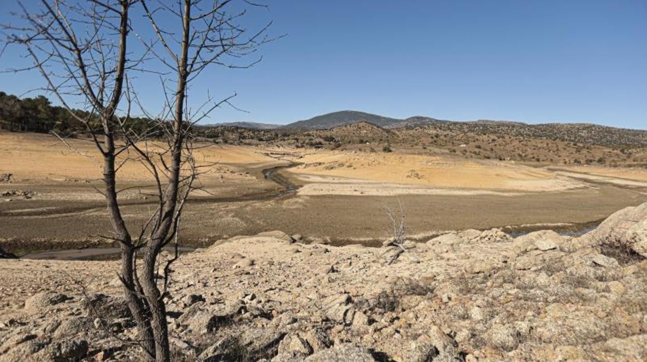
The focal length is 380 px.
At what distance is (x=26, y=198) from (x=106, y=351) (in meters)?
25.1

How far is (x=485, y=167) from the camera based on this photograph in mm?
51188

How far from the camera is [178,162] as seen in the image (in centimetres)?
356

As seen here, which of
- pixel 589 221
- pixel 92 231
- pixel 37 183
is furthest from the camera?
pixel 37 183

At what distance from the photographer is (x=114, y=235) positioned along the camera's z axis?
373 centimetres

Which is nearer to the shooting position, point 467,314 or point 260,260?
point 467,314

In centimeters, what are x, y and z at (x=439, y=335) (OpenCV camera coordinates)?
(166, 220, 538)

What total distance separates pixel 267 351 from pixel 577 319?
431 centimetres

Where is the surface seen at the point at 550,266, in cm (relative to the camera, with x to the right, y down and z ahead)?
(464, 174, 773)

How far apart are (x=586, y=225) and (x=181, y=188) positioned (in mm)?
26301

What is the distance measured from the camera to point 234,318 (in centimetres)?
673

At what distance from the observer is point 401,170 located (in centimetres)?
4972

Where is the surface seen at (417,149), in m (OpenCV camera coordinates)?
(18.95, -6.42, 76.06)

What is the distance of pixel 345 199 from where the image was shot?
29.8 m

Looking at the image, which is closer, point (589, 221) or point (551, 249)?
point (551, 249)

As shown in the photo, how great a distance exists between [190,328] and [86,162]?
46.3 metres

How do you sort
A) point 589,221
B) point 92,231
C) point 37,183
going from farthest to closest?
1. point 37,183
2. point 589,221
3. point 92,231

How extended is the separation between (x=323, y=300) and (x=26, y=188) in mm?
29033

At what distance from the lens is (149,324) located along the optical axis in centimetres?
406

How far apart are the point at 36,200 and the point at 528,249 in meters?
27.6

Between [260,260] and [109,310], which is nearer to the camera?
[109,310]

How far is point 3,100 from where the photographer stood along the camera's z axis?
53.4m

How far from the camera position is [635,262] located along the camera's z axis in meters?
6.85
